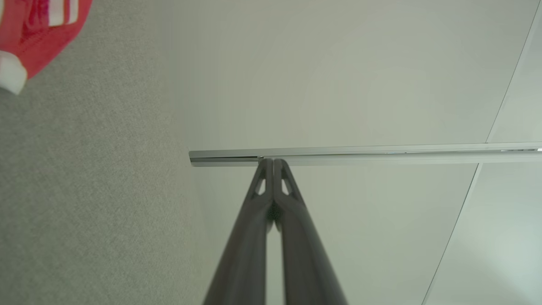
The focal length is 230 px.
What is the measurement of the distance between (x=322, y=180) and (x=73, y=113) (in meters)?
0.626

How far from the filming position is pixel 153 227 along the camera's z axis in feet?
0.916

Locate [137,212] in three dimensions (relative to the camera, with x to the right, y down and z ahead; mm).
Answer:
(-145, 65, 248)

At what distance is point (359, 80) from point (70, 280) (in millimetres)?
609

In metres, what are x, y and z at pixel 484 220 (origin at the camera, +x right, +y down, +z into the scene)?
(0.738, 0.237, 0.729)

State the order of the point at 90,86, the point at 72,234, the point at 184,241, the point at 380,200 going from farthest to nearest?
the point at 380,200, the point at 184,241, the point at 90,86, the point at 72,234

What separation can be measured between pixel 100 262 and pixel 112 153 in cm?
9.6

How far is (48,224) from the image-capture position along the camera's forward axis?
153mm

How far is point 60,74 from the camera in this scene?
16.5 cm

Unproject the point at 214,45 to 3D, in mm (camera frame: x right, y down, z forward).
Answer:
(-136, -259, 545)

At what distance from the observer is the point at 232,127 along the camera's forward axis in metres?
0.641

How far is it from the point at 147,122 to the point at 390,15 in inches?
21.42

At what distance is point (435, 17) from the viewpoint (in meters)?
0.483

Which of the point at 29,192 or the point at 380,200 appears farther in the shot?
the point at 380,200

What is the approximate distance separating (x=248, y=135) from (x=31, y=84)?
514 mm

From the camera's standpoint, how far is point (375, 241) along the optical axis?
2.568 feet

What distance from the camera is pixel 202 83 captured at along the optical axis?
587 millimetres

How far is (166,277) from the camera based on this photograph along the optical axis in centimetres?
30.5

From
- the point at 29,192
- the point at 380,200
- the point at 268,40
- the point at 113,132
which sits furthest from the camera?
the point at 380,200

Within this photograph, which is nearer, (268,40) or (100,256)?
(100,256)

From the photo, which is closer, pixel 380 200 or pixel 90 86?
pixel 90 86

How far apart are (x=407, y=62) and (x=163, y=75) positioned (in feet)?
1.779

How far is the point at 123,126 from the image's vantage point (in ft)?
0.761
